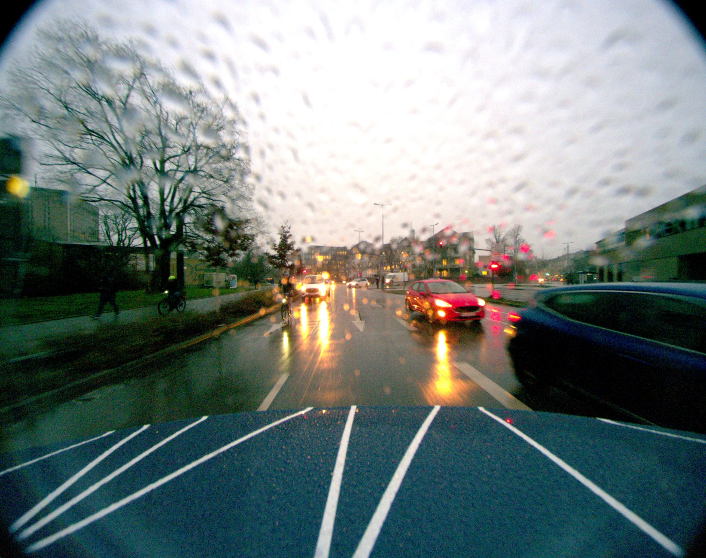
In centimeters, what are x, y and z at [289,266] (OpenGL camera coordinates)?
(-573, 136, -2174)

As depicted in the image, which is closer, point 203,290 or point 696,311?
point 696,311

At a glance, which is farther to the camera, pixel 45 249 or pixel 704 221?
pixel 45 249

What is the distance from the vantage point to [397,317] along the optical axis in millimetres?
10409

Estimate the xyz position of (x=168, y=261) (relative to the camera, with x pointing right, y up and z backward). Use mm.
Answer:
(-17976, 1921, -23937)

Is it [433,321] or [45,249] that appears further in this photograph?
[45,249]

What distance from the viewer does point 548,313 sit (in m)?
3.06

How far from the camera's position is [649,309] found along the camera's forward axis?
2.09 metres

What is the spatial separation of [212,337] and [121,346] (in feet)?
7.62

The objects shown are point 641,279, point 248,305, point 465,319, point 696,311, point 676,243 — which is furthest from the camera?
point 641,279

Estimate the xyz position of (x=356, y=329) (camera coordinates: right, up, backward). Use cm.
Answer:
(7, -158, -829)

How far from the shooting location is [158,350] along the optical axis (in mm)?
5649

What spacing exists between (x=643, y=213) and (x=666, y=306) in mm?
34825

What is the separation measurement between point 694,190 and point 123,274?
50631mm

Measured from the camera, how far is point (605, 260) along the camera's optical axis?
108 feet

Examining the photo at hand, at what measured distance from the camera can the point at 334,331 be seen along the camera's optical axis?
8.12m

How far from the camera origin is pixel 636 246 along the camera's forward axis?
84.2 feet

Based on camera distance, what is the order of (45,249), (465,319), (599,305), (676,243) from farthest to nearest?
(45,249) > (676,243) > (465,319) > (599,305)

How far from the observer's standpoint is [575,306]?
9.13 ft

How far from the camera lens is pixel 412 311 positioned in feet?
33.2

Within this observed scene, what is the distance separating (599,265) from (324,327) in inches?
1752

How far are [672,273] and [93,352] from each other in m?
35.1

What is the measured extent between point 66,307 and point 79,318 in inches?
129
